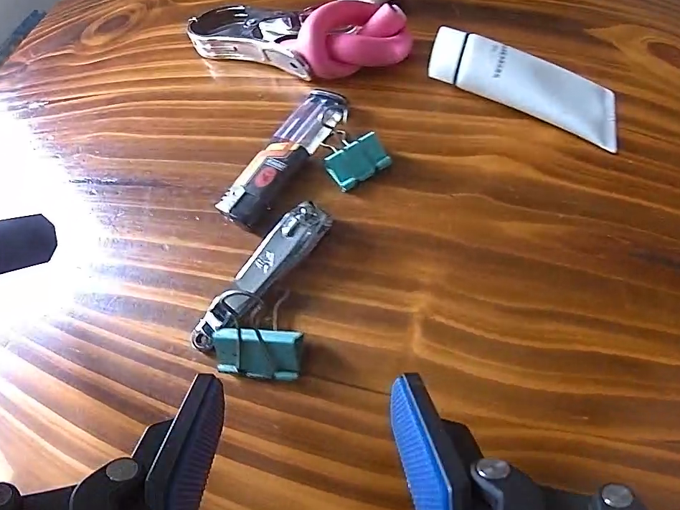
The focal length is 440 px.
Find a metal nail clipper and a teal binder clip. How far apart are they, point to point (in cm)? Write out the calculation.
Metal nail clipper: at (300, 229), depth ~ 17.4 cm
Teal binder clip: at (360, 158), depth ~ 18.7 cm
Gap across the image ~ 4.2 cm
Depth gap = 18.7 - 17.4 = 1.3 cm
Distance = sqrt(gap across the image**2 + depth gap**2) = sqrt(4.2**2 + 1.3**2) = 4.4 cm
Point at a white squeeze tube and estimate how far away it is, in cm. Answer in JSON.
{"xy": [476, 64], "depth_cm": 17.8}
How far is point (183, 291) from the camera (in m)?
0.192
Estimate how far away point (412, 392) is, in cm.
10.7
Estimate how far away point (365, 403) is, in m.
0.153
